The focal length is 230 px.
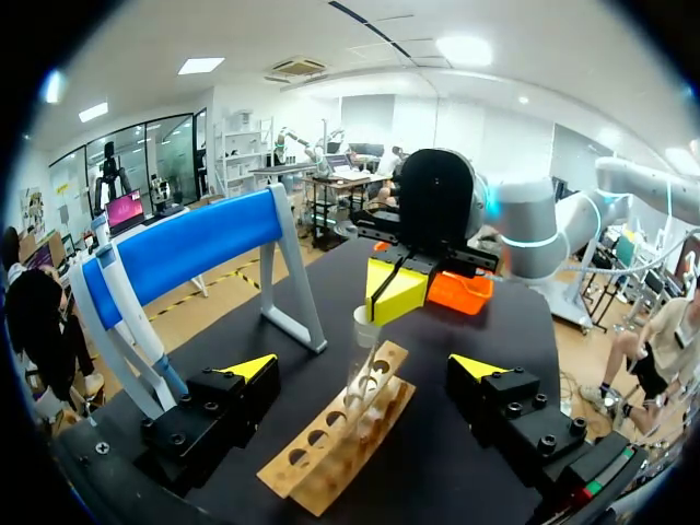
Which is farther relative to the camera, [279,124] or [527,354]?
[279,124]

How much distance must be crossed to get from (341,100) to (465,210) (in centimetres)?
662.0

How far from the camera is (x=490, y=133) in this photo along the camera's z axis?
3665 millimetres

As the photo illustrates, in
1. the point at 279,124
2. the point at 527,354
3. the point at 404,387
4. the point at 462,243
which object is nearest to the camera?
the point at 462,243

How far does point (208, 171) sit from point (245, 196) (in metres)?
4.846

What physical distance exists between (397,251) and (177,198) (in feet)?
19.623

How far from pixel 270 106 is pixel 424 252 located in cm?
546.9

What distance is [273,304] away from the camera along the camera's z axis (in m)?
0.488

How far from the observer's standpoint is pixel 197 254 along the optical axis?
0.207 metres

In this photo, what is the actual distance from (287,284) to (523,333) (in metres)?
0.585

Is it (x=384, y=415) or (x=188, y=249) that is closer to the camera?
(x=188, y=249)

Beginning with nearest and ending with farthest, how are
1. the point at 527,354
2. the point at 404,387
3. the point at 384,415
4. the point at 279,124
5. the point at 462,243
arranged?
1. the point at 462,243
2. the point at 384,415
3. the point at 404,387
4. the point at 527,354
5. the point at 279,124

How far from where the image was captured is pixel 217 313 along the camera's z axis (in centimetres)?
148.2

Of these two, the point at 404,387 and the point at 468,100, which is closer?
the point at 404,387

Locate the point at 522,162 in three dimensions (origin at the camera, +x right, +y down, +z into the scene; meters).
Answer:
(3.368, -2.317, 3.584)

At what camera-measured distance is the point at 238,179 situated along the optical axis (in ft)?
12.249

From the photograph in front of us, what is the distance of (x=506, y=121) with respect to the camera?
3.334 metres

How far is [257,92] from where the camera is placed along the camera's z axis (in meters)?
3.378

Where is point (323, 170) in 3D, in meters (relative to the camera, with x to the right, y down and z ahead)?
(-0.363, -0.991, 2.060)

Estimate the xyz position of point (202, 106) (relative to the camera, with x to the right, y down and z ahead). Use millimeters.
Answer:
(-3283, -3462, 3017)

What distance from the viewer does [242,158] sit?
3730mm

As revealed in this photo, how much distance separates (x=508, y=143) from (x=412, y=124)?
86.28 inches

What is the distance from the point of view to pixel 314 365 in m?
0.362
